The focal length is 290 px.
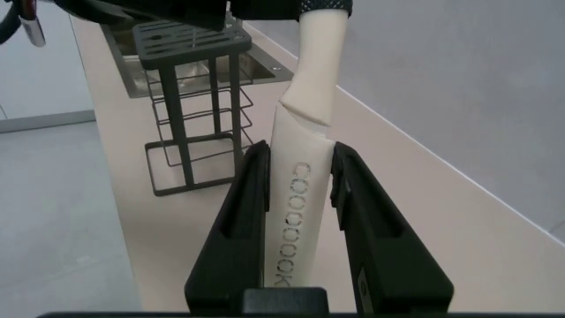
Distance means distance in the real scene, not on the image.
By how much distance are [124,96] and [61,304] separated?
2.676ft

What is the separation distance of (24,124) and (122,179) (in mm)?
1496

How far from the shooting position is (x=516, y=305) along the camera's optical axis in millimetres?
387

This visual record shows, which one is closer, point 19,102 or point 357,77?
point 357,77

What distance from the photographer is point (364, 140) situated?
0.60 metres

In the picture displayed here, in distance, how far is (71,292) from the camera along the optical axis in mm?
968

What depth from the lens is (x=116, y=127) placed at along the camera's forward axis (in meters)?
0.52

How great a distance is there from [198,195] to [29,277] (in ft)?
3.35

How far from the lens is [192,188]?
0.44 metres

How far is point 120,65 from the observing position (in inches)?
26.34

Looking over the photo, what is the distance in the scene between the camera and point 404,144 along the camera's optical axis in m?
0.61

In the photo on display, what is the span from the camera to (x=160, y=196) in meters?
0.42

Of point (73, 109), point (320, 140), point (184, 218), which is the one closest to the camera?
point (320, 140)

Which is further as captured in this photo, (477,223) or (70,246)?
(70,246)

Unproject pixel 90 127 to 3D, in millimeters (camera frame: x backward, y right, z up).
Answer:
(-1529, -1015, 160)

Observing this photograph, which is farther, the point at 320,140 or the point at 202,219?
the point at 202,219

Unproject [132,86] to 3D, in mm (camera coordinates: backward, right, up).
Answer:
(-616, -317, 154)

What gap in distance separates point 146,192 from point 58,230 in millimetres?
1003

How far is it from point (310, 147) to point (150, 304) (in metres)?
0.29

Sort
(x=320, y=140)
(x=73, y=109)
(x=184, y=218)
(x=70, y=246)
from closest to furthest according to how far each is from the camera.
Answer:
(x=320, y=140) < (x=184, y=218) < (x=70, y=246) < (x=73, y=109)

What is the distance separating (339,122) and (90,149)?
1331mm

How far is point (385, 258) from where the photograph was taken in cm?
7.4

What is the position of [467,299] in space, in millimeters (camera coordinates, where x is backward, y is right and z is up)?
(-382, 252, -192)
